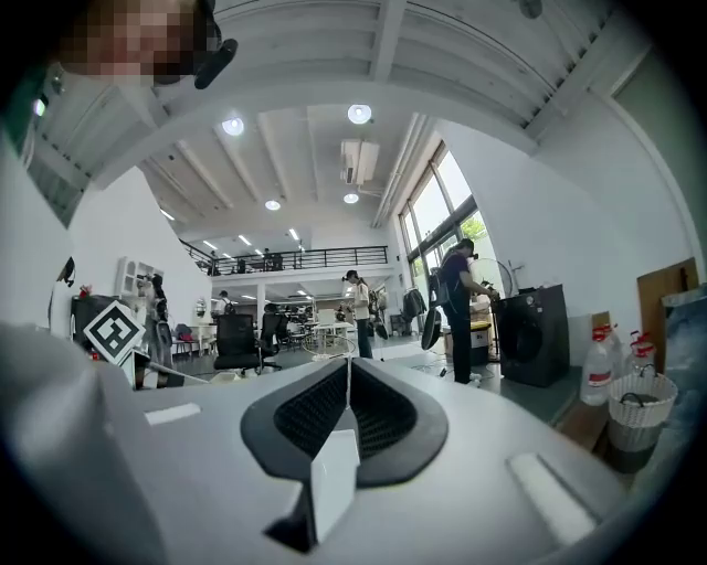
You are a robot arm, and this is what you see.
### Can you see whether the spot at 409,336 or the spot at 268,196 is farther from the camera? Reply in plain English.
Of the spot at 409,336 and the spot at 268,196, the more distant from the viewpoint is the spot at 268,196.

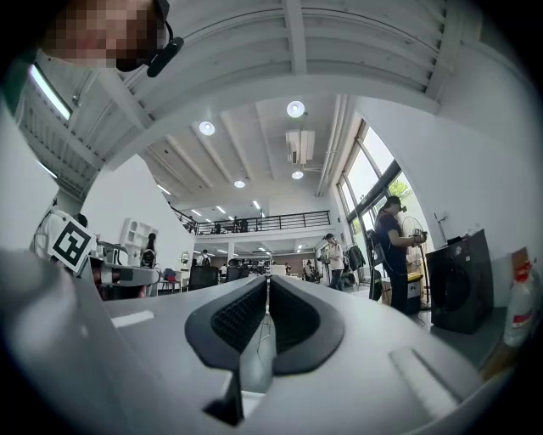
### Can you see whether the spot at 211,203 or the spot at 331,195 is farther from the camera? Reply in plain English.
Of the spot at 211,203 and the spot at 331,195, the more distant from the viewpoint is the spot at 211,203.

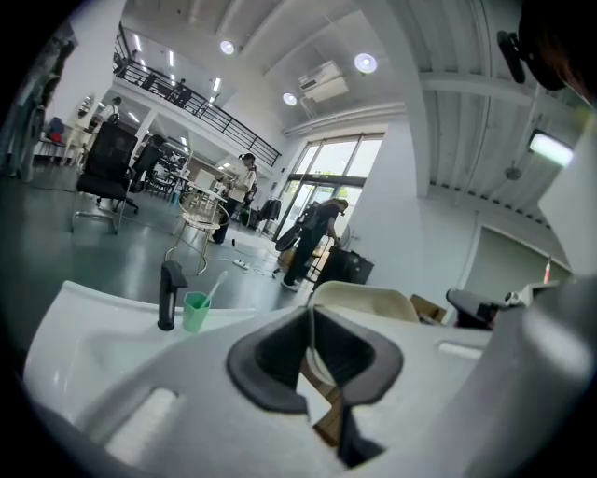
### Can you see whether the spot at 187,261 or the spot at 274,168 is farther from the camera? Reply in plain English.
Of the spot at 187,261 and the spot at 274,168, the more distant from the viewpoint is the spot at 274,168.

